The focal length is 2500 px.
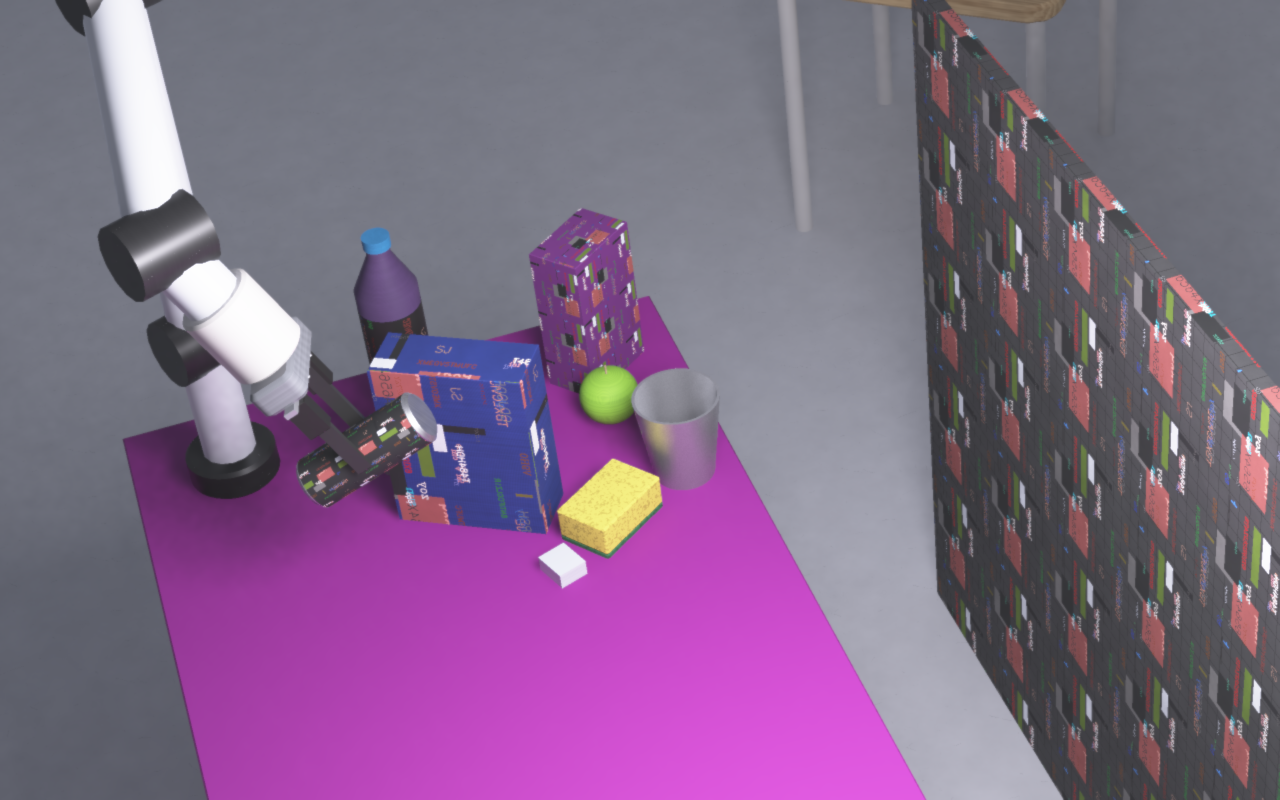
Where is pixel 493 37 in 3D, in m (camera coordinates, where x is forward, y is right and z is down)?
(4.507, -0.264, -0.654)

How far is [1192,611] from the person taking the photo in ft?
7.860

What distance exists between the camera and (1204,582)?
7.695ft

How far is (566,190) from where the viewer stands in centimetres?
409.7

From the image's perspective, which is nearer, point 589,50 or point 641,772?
point 641,772

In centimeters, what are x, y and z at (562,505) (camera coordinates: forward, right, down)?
(250.4, -7.8, 10.6)

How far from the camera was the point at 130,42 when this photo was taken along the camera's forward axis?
223.7cm

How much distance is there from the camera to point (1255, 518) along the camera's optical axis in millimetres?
2188

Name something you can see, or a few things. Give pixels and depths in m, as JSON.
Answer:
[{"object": "block", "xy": [562, 565], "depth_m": 2.467}, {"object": "can", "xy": [375, 442], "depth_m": 2.318}]

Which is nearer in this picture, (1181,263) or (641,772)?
(641,772)

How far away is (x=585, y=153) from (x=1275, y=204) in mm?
1124

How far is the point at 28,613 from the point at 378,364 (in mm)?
1181

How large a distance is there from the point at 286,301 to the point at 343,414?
5.295ft

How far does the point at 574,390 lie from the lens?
2703 mm

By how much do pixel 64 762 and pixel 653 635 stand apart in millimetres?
1121

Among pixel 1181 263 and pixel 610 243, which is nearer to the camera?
pixel 610 243

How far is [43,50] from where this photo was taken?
15.240 ft

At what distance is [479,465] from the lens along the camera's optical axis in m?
2.492
